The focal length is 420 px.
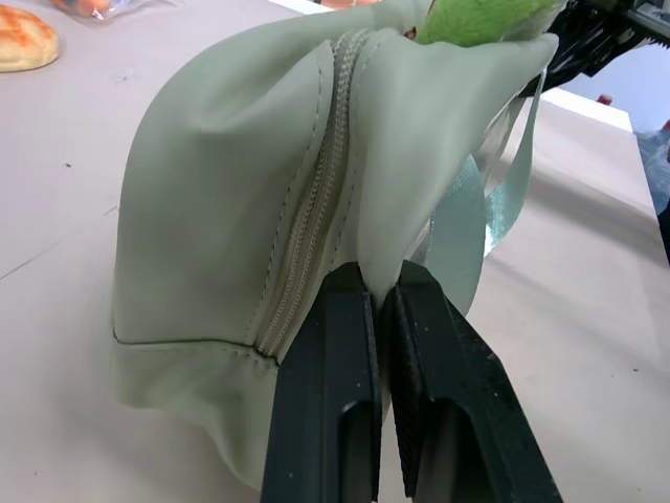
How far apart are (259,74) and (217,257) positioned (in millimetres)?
45

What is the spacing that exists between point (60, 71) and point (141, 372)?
39.3 centimetres

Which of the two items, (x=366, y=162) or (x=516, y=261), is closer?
(x=366, y=162)

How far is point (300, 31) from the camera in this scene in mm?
102

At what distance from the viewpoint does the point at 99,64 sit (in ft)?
1.359

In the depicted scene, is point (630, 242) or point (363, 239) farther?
point (630, 242)

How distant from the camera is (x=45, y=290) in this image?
0.713 ft

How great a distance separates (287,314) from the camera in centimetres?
11.1

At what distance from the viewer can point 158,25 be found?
521 millimetres

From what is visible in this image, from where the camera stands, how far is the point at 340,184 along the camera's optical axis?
98 millimetres

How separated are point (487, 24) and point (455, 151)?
40mm

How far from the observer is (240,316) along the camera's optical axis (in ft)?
0.373

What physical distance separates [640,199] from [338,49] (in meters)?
0.467

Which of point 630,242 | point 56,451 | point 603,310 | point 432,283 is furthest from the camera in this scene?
point 630,242

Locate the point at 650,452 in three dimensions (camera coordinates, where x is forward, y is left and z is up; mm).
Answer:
(218, -166, -107)

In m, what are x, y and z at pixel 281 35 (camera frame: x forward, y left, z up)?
(0.101, 0.014, 0.053)

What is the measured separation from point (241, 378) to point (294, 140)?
7.0 centimetres

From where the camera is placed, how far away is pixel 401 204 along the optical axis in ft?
0.262

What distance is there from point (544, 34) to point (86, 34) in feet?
1.703

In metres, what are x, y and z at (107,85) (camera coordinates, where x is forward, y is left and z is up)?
(0.389, 0.218, 0.157)

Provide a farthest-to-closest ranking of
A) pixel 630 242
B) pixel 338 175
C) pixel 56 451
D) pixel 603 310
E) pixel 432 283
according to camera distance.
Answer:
1. pixel 630 242
2. pixel 603 310
3. pixel 56 451
4. pixel 338 175
5. pixel 432 283

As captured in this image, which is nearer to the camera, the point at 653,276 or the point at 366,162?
the point at 366,162

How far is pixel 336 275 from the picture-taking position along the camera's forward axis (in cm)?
8.4
